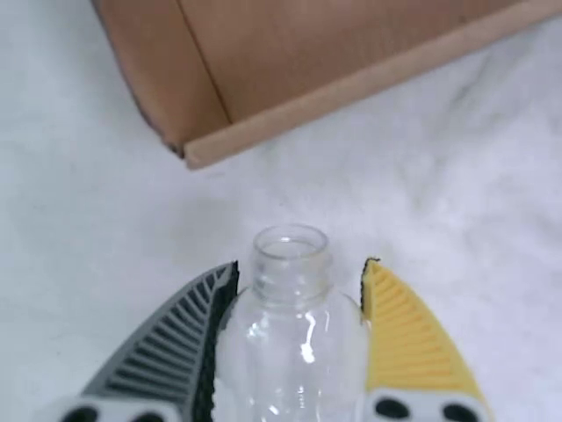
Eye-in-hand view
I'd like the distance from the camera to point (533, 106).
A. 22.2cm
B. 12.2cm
B
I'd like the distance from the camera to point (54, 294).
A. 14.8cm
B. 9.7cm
A
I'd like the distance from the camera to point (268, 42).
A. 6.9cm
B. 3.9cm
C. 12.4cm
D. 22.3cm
C
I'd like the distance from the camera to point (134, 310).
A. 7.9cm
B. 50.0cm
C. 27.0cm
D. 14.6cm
D
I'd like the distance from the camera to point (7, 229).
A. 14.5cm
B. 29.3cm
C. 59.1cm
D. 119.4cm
A
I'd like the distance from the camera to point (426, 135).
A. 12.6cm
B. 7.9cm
A
